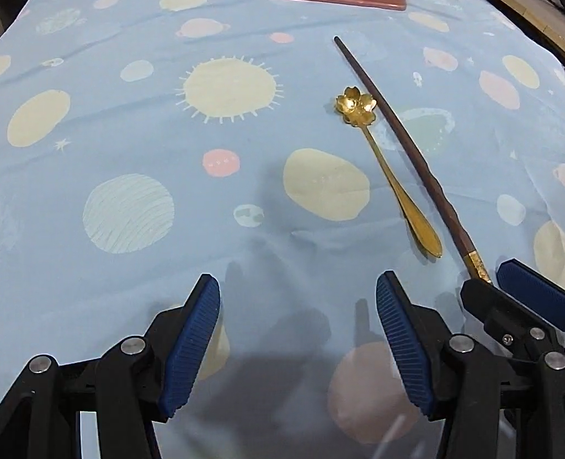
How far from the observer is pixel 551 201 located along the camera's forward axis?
0.191 metres

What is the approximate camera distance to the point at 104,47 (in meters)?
0.217

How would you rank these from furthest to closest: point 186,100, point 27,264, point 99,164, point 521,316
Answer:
point 186,100 > point 99,164 > point 27,264 > point 521,316

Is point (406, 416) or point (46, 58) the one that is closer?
point (406, 416)

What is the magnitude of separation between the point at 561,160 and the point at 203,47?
12.28 inches

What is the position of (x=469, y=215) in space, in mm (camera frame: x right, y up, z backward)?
(108, 6, -177)

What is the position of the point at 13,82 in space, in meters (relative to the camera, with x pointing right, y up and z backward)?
(-0.221, 0.109, -0.192)

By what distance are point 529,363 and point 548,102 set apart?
1.074ft

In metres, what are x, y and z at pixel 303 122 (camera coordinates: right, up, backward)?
(0.012, 0.064, -0.197)

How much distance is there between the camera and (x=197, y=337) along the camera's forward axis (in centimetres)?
10.0

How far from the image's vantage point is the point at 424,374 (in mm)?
73

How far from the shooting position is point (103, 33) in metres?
0.227

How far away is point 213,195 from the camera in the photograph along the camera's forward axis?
16.7 cm

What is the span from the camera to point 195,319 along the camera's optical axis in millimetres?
100

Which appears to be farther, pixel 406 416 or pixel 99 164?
pixel 99 164

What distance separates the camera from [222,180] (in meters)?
0.171

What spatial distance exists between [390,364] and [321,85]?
177 millimetres

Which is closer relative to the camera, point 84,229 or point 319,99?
point 84,229

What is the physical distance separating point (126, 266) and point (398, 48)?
0.267 metres

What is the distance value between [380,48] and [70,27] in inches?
11.35

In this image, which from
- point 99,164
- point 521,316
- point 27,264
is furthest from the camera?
point 99,164

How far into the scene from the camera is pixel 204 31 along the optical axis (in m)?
0.235

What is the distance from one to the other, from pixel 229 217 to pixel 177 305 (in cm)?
4.9
